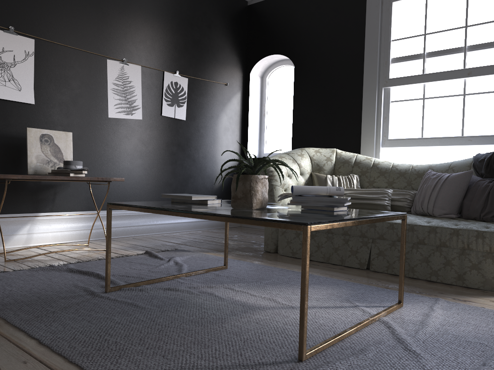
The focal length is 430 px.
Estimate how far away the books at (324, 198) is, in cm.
256.4
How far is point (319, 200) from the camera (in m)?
2.583
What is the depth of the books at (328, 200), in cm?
257.1
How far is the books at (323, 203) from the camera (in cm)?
258.0
